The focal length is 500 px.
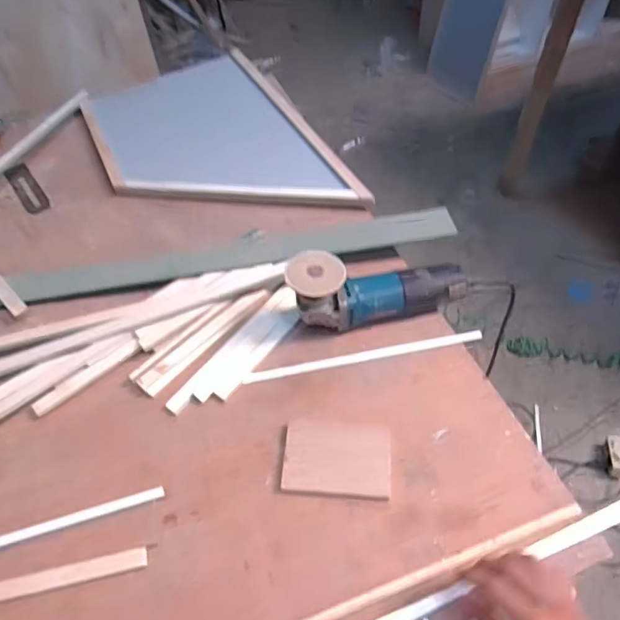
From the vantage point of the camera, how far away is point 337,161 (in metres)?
0.962

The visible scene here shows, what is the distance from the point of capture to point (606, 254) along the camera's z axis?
6.492 ft

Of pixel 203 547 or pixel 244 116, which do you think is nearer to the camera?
pixel 203 547

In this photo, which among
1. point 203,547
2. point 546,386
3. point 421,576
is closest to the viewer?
point 421,576

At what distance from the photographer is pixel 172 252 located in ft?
2.822

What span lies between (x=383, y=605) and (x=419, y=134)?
231.9cm

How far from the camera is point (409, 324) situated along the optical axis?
74.9 centimetres

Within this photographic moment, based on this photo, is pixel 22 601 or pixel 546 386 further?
pixel 546 386

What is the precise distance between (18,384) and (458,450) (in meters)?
0.601

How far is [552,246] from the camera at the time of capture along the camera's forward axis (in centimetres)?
209.0

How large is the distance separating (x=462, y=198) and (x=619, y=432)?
121.6 cm

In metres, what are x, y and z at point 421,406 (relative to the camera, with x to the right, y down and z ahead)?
(0.146, 0.127, 0.656)

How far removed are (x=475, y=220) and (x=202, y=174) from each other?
1.636 metres

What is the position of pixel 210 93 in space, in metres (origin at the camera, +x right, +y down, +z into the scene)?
(-0.232, -0.505, 1.161)

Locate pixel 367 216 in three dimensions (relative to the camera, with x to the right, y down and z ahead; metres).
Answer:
(0.103, -0.167, 0.895)

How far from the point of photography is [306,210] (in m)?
0.914

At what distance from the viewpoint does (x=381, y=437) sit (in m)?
0.625

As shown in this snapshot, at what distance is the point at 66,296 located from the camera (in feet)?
2.672

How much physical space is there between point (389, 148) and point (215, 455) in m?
2.037

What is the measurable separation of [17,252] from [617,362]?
1758 millimetres

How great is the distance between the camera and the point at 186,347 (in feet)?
2.341

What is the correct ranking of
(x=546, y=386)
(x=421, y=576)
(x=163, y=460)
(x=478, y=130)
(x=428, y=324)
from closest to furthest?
(x=421, y=576)
(x=163, y=460)
(x=428, y=324)
(x=546, y=386)
(x=478, y=130)

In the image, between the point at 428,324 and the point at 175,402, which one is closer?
the point at 175,402
